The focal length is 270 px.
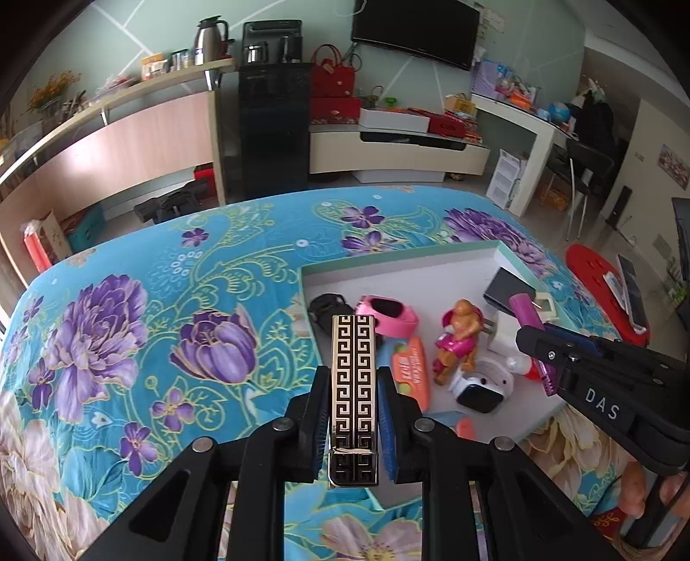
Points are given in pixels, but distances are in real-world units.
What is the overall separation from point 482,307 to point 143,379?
37.0 cm

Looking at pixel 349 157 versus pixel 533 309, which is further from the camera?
pixel 349 157

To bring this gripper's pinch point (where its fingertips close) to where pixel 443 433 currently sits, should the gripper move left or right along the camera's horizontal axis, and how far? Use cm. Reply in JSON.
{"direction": "right", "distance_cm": 3.0}

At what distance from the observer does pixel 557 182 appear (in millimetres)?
1794

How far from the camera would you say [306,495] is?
0.495 ft

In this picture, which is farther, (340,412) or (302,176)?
(302,176)

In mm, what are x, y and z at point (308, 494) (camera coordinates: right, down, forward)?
(-29, 135, 151)

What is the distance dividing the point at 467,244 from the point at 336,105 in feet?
4.270

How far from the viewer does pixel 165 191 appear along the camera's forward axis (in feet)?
3.894

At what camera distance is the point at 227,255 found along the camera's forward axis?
30.2cm

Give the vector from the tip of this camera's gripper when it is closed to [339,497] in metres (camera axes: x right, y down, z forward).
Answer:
(-0.007, 0.102, 0.022)

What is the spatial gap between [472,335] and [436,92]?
2005 mm

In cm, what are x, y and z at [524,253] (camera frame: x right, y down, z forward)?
(29.2, -8.5, 37.0)

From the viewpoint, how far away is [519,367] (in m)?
0.198

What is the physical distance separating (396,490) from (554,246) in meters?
1.877

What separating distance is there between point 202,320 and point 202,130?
1245mm

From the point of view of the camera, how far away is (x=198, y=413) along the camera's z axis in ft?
0.595

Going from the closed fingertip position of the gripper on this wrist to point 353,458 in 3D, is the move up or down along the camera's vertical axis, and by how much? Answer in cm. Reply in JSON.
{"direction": "down", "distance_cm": 2.7}

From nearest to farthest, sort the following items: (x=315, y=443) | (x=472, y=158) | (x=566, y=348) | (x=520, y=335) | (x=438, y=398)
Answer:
(x=315, y=443)
(x=566, y=348)
(x=520, y=335)
(x=438, y=398)
(x=472, y=158)

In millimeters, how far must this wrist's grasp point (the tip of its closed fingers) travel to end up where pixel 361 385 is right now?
21

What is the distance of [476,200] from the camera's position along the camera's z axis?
0.486 meters

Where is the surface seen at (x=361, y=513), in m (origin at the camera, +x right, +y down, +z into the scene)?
(0.008, 0.148, 0.145)

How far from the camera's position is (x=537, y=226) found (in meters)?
1.500

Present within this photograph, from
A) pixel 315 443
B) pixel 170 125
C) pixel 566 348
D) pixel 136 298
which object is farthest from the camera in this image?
pixel 170 125

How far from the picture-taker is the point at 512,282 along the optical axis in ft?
0.825

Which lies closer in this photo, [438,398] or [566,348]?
[566,348]

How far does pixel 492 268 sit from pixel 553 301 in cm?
10.3
